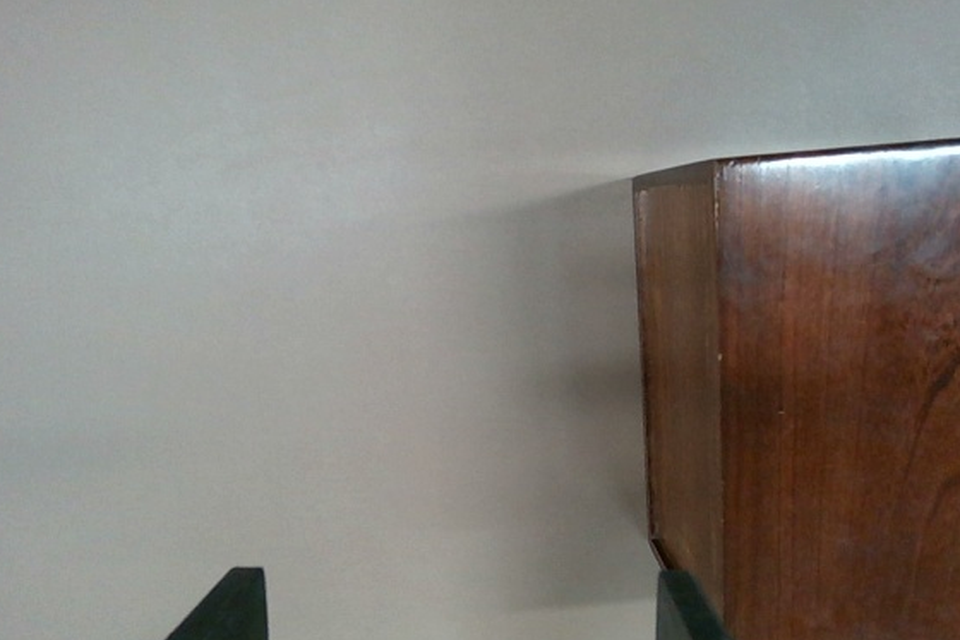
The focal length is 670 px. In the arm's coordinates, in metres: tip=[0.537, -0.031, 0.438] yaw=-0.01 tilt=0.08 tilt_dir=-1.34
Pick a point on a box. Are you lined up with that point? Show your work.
Box: at (875, 417)
Going straight down, the gripper lands at: (481, 340)
Gap right in the image ~ 0.242 m
Gap up in the image ~ -0.022 m
Image right, in the arm's axes = (cos(yaw), sin(yaw)) = (cos(-0.01), sin(-0.01)) = (1.000, -0.010)
Image up, in the arm's axes = (-sin(yaw), cos(yaw)) = (0.010, 1.000)
Move = gap right * image right + gap up * image up = 0.242 * (1.000, -0.010) + (-0.022) * (0.010, 1.000) = (0.242, -0.024) m
New position = tip + move = (0.537, -0.031) + (0.242, -0.024) = (0.779, -0.055) m
Distance to move = sqrt(0.242**2 + (-0.024)**2) = 0.243 m
Lined up (within 0.02 m)? 0.243 >= 0.02, so no
